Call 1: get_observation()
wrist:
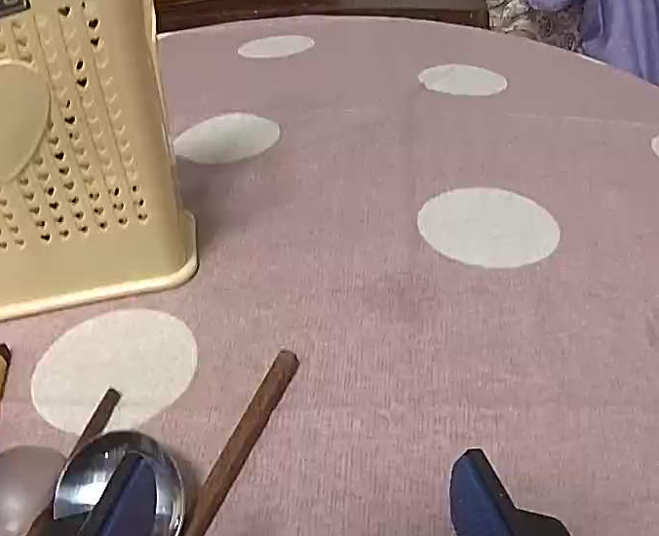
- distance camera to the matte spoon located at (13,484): 18 centimetres
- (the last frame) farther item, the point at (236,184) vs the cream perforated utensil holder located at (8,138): The point at (236,184)
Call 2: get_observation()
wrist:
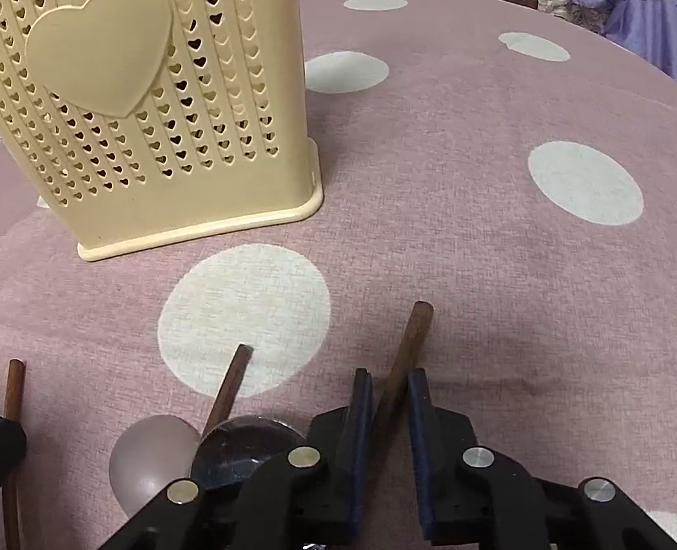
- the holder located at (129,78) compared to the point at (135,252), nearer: The holder located at (129,78)
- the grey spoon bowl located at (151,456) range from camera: 12 centimetres
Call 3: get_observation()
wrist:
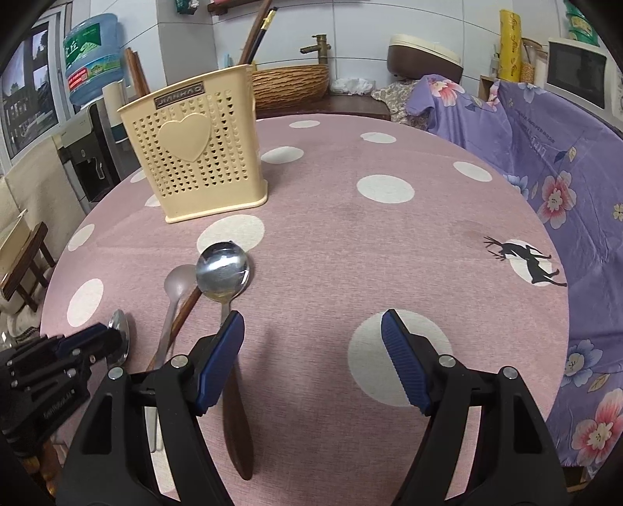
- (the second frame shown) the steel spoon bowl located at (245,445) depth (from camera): 10 centimetres
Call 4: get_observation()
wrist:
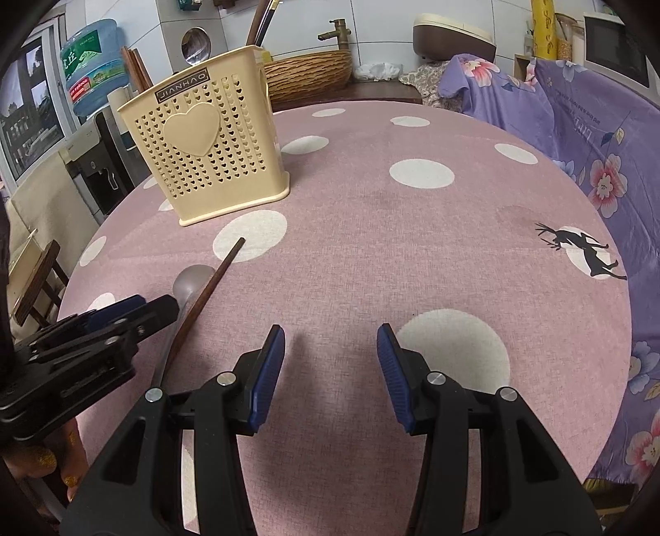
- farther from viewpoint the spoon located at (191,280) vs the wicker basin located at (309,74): The wicker basin
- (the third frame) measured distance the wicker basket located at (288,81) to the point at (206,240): 63 centimetres
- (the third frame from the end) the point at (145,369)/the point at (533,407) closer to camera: The point at (533,407)
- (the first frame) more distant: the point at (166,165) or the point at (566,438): The point at (166,165)
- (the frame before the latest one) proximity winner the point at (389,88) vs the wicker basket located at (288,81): The wicker basket located at (288,81)
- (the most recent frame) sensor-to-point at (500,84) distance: 40 centimetres
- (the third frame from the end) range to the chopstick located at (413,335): 14 centimetres
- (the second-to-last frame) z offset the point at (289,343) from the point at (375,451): 5 centimetres
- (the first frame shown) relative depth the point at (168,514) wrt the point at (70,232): -8 centimetres
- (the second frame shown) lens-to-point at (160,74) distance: 11 centimetres
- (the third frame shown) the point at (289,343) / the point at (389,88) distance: 96 centimetres
